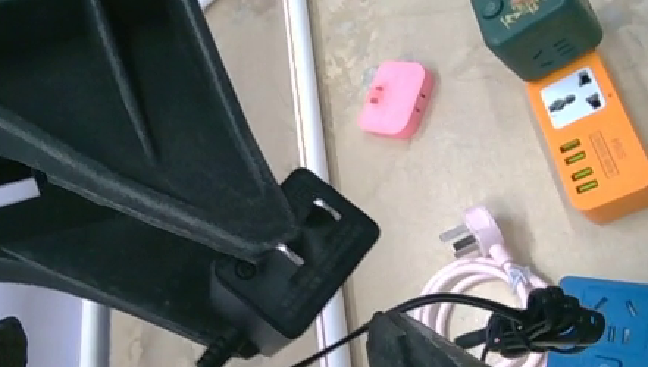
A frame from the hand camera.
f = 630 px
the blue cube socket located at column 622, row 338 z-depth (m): 0.33
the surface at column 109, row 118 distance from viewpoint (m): 0.14
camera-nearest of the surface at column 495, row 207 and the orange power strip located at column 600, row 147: orange power strip located at column 600, row 147
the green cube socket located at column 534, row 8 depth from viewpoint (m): 0.42
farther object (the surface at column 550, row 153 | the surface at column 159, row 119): surface at column 550, row 153
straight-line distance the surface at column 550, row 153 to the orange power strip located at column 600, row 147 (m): 0.05
